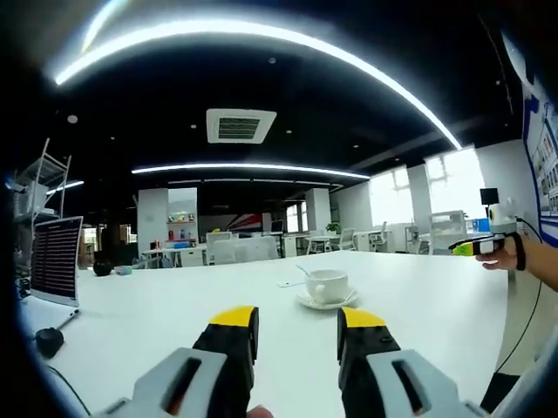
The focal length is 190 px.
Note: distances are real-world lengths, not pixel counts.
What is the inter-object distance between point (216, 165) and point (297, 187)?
3.073 m

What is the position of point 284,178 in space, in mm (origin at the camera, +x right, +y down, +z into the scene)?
(-253, -1452, 5430)

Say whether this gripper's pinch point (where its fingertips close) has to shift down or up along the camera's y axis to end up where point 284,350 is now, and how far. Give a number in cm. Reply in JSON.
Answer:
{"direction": "down", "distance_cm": 13.2}

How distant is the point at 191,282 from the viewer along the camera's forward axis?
2.057 ft

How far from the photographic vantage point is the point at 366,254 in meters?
1.060

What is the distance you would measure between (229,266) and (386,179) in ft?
17.914

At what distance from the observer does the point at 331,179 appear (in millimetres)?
5787

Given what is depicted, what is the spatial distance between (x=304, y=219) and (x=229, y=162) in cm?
317.2

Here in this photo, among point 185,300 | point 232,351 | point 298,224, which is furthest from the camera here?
point 298,224

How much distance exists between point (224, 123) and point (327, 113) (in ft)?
4.931

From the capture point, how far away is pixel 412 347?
17.3 centimetres

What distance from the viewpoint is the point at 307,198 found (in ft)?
20.064

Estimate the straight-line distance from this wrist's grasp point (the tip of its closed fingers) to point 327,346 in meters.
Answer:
0.172

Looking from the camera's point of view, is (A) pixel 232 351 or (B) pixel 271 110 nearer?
(A) pixel 232 351

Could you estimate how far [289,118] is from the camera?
2472mm

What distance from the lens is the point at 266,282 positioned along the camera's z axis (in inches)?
24.87

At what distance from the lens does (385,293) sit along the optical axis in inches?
15.60

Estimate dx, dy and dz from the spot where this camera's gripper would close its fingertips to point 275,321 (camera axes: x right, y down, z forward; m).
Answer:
(-0.032, 0.136, 0.199)

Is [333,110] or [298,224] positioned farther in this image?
[298,224]

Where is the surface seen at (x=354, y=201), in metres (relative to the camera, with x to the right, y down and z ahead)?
(2.152, -0.863, 6.187)

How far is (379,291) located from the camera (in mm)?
425

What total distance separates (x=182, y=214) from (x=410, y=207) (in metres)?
5.749

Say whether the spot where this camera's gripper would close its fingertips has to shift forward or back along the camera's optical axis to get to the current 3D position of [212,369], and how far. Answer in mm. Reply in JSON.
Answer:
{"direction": "back", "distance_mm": 75}

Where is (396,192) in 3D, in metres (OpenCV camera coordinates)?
(3.056, -0.988, 4.791)

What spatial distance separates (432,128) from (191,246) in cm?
535.5

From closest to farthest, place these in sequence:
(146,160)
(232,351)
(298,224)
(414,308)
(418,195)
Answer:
(232,351)
(414,308)
(146,160)
(418,195)
(298,224)

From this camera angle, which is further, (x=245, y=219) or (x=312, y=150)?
(x=245, y=219)
